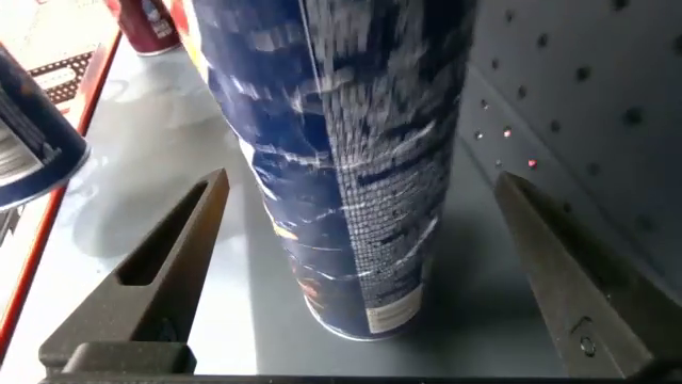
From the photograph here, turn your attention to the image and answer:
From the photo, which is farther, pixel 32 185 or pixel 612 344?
pixel 32 185

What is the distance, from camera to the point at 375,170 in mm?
82

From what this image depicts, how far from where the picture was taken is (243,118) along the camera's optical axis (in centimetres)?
7.5

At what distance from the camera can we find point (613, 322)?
7.0 cm

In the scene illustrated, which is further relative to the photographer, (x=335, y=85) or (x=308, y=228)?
(x=308, y=228)

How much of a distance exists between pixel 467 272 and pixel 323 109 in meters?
0.162

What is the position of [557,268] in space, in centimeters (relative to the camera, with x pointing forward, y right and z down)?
(8.8, 5.5, 1.9)

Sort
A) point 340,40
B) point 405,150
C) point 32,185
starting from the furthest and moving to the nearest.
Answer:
point 32,185 > point 405,150 > point 340,40

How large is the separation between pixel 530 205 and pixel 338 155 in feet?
0.200

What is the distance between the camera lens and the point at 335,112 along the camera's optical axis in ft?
0.227

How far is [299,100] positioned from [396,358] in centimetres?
15.8

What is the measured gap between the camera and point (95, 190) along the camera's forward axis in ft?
0.914

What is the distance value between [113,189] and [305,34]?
0.283 m

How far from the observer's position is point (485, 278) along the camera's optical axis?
0.637 ft

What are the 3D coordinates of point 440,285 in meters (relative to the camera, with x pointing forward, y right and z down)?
(0.197, 0.057, 0.053)

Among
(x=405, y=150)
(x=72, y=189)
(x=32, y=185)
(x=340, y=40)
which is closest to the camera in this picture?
(x=340, y=40)

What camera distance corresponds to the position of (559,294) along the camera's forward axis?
0.087m

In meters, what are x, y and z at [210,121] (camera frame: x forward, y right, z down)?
(0.320, -0.118, -0.065)

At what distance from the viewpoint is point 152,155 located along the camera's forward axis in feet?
0.986

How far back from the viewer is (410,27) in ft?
0.198

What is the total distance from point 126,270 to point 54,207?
250 millimetres

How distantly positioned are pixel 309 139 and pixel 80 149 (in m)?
0.196

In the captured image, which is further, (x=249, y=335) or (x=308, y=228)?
(x=249, y=335)
